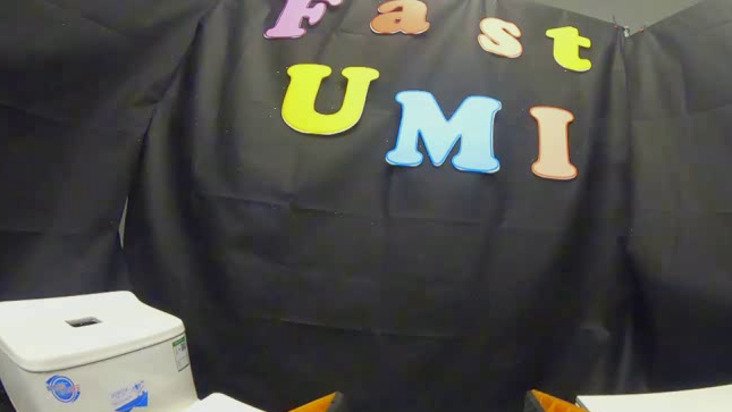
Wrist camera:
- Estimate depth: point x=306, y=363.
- around 110.4 centimeters
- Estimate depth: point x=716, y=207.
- around 69.5 centimeters
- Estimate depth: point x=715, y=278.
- around 63.9 centimeters
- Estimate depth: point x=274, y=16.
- around 127.4 centimeters
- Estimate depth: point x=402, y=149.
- around 116.5 centimeters
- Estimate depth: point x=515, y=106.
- around 116.5 centimeters
